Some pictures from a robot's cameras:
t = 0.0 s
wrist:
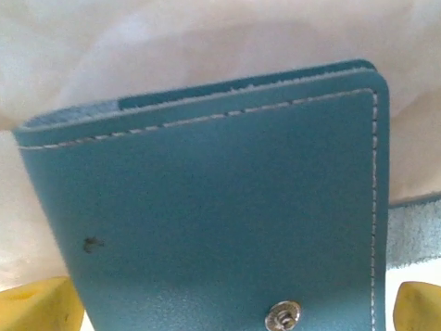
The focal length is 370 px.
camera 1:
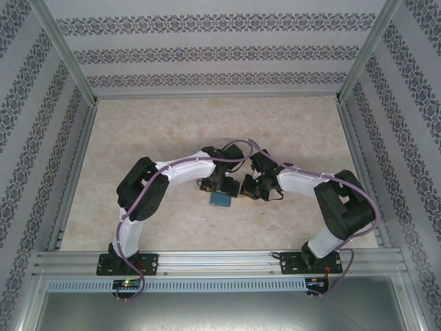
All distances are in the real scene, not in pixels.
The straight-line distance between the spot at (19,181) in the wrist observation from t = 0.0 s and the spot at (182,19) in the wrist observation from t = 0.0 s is 55 millimeters.
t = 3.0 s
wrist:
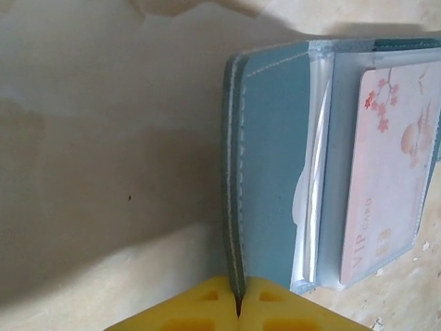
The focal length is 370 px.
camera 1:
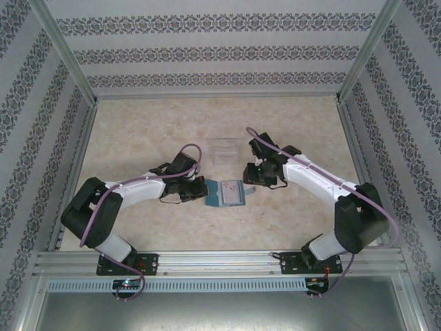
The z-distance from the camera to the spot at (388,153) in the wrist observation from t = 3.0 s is 137 millimeters.
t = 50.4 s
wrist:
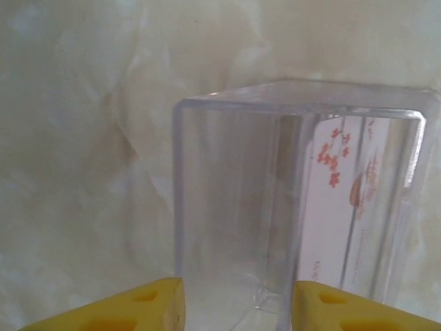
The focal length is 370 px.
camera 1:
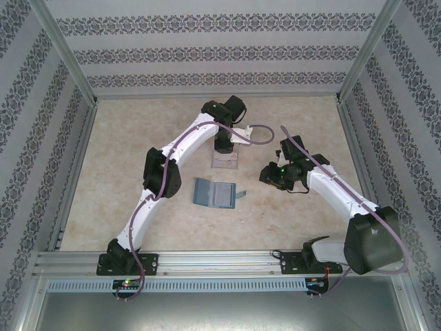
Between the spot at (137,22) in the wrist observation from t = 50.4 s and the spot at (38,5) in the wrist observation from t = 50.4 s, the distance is 48 millimeters.
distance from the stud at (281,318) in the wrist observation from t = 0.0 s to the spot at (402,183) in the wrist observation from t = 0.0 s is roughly 47 millimeters
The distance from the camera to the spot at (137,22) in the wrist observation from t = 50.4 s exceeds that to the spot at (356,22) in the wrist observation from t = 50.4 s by 21 millimeters.
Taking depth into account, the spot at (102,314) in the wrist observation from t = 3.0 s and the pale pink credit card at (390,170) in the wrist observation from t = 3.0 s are 115 millimeters apart.
